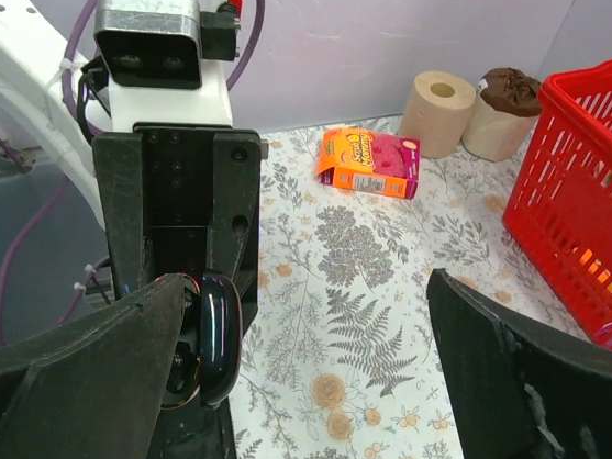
**I'm wondering how far the surface at 113,368 is from the surface at 297,17.
A. 0.355m B. 0.181m C. 1.363m D. 0.696m**
D. 0.696m

**How far is the surface at 120,219 from where the picture was taken?
A. 0.028m B. 0.102m C. 0.053m D. 0.195m**
D. 0.195m

**Range to the surface at 297,17?
A. 0.684m B. 0.375m**
A. 0.684m

**I'd like to know the distance between the surface at 487,280 and the surface at 41,339.
A. 2.144m B. 1.139m C. 4.038m D. 0.605m**
D. 0.605m

**does the surface at 41,339 exceed 0.06m in distance from the camera
A. Yes B. No**
A. Yes

**Find which of the surface at 487,280 and the surface at 113,368 lies farther from the camera.
A. the surface at 113,368 B. the surface at 487,280**
B. the surface at 487,280

**How far is it from the surface at 14,310 over to the surface at 120,219?
A. 0.235m B. 0.116m C. 0.474m D. 0.958m**
C. 0.474m

